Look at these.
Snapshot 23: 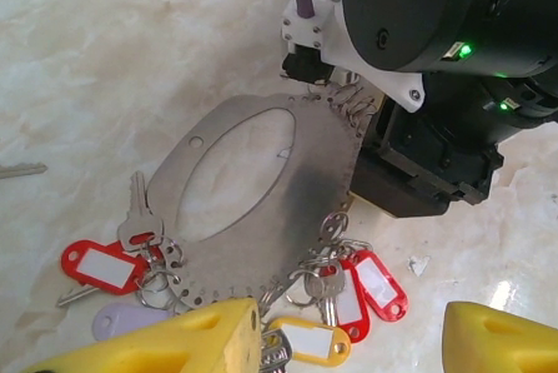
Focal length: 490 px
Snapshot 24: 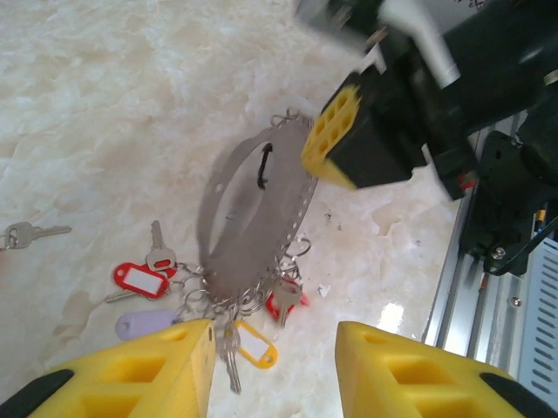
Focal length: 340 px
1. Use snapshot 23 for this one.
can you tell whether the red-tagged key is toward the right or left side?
Right
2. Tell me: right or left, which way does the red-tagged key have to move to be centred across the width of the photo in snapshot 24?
Right
